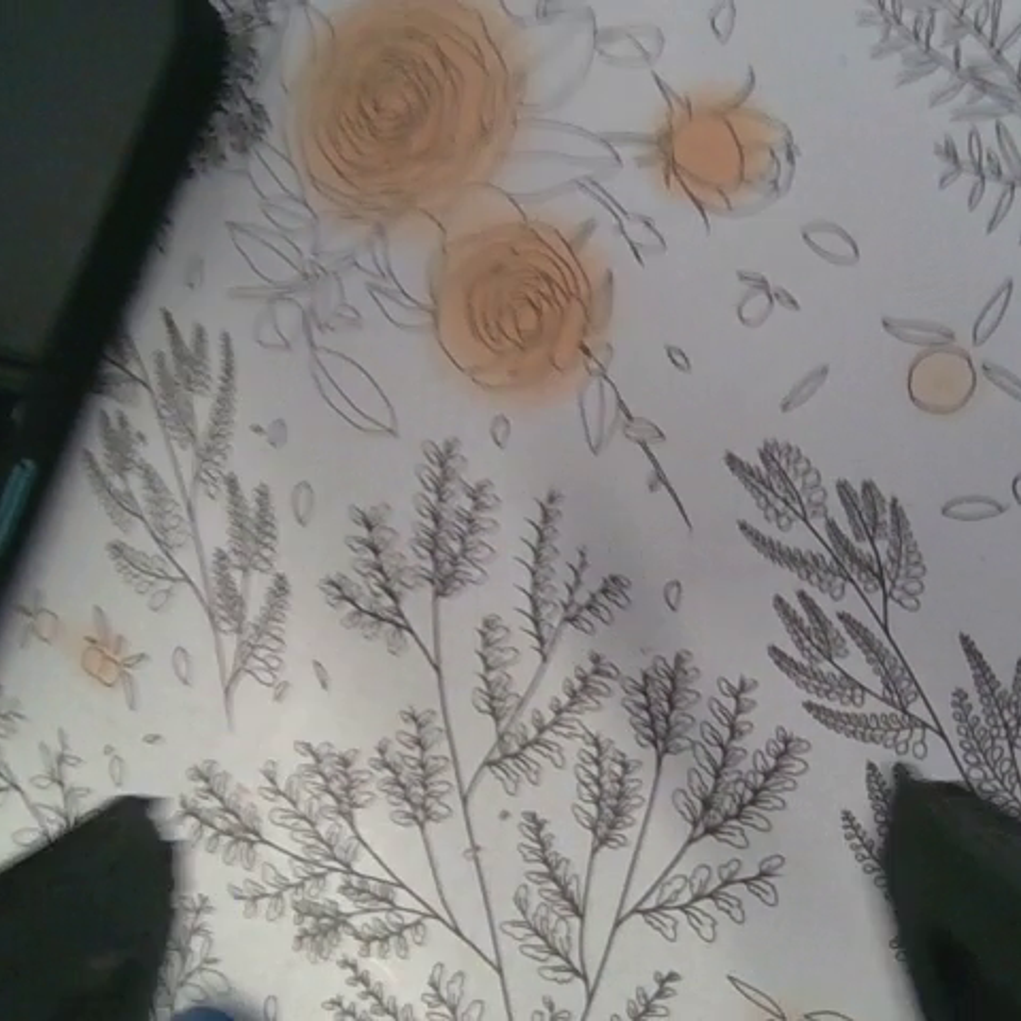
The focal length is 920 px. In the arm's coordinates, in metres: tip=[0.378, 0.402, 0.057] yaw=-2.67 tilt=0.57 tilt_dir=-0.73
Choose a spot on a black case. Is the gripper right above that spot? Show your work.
Black case: at (18, 111)
Going straight down, the gripper lands at: (619, 766)
Gap right in the image: about -0.106 m
Gap up in the image: about 0.114 m
Image right, in the arm's axes = (cos(yaw), sin(yaw)) = (cos(-2.67), sin(-2.67)) = (-0.891, -0.454)
Image up, in the arm's axes = (-sin(yaw), cos(yaw)) = (0.454, -0.891)
Move = gap right * image right + gap up * image up = -0.106 * (-0.891, -0.454) + 0.114 * (0.454, -0.891) = (0.146, -0.053) m
Goal = tip + move = (0.378, 0.402) + (0.146, -0.053) = (0.524, 0.349) m
Length of the move = sqrt(0.146^2 + (-0.053)^2) = 0.155 m
Lined up (within 0.02 m)? 0.155 >= 0.02, so no
